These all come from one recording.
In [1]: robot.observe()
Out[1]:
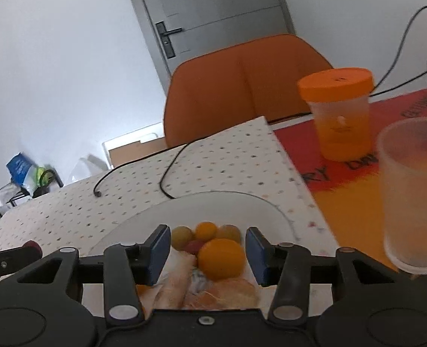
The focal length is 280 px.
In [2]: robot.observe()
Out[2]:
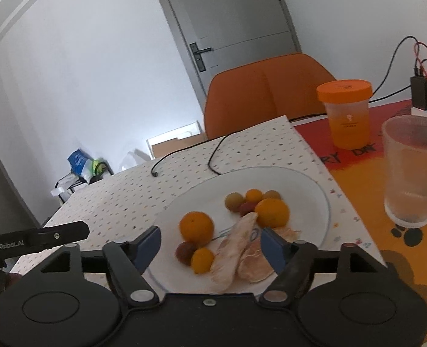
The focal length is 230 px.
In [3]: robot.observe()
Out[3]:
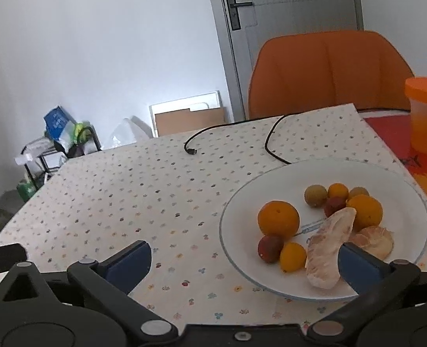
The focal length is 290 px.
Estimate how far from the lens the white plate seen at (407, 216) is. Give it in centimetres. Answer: 24.1
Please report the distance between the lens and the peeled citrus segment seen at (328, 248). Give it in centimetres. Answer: 23.4
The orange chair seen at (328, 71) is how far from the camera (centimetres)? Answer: 73.3
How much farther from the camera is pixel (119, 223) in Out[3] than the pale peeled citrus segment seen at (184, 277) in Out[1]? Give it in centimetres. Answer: 19.7
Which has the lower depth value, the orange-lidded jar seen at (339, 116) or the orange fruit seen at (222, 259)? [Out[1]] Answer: orange fruit
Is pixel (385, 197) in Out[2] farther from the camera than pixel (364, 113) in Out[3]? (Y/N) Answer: N.
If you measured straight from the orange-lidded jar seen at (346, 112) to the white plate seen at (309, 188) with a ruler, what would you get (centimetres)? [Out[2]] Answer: 17.1
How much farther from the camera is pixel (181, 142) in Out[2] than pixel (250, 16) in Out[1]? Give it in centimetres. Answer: 30.7
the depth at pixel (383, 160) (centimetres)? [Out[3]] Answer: 37.2
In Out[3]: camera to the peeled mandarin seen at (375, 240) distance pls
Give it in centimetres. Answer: 23.3
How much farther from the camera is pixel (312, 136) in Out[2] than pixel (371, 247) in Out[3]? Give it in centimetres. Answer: 20.6
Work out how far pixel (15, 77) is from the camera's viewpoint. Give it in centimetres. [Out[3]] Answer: 181.2
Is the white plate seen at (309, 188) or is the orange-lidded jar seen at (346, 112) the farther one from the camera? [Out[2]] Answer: orange-lidded jar
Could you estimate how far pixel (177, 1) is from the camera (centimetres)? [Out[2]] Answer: 132.2
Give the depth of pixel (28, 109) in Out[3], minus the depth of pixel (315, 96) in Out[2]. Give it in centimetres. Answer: 128.2
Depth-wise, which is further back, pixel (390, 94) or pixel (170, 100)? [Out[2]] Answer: pixel (170, 100)
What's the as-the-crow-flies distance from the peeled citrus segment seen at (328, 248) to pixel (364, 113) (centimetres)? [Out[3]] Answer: 42.4
